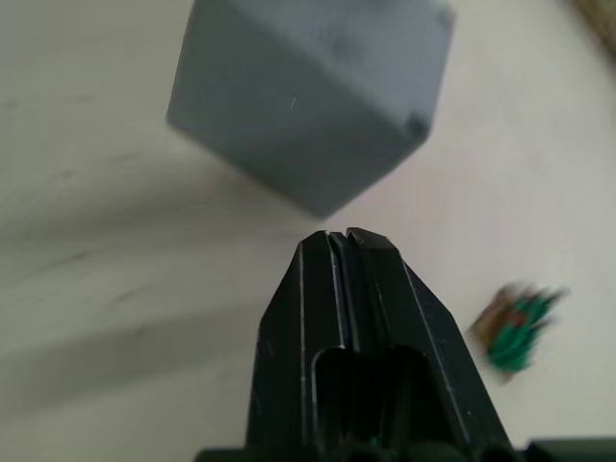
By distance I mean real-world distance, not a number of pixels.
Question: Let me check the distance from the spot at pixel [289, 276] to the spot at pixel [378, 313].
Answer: Roughly 22 millimeters in a straight line.

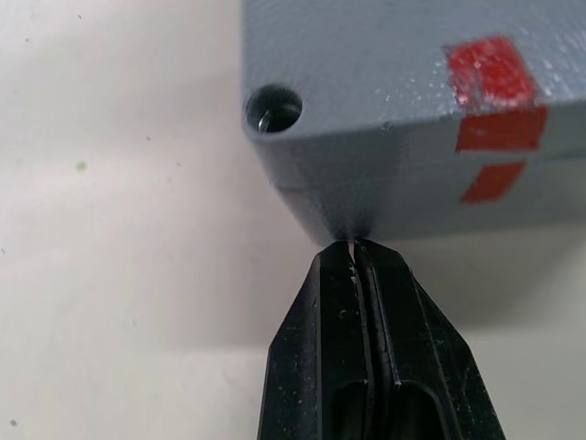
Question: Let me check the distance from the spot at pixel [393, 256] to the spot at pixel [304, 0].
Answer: Roughly 49 millimeters in a straight line.

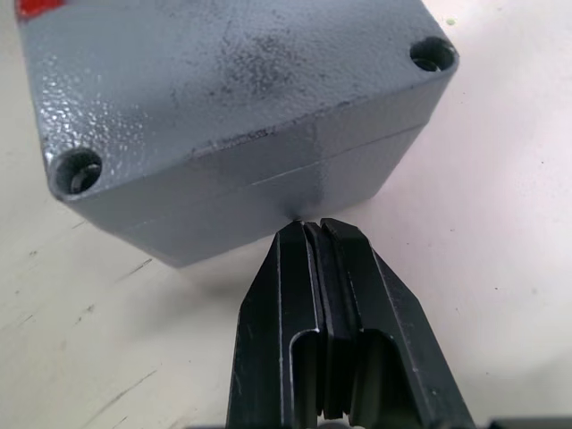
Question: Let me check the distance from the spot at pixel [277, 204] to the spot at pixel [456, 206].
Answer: Roughly 63 millimeters in a straight line.

